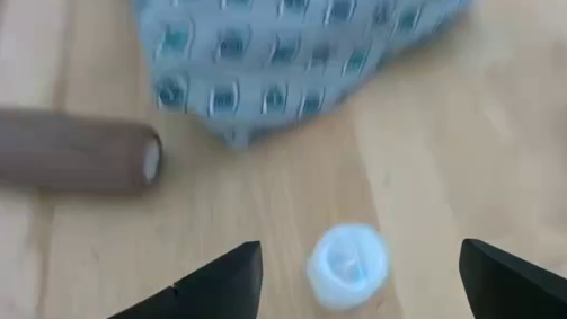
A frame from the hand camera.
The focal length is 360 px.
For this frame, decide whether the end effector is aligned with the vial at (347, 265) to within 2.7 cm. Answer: No
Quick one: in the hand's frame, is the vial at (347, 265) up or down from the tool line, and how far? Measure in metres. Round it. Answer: Down by 0.06 m
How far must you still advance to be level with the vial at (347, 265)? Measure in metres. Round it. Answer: 0.08 m
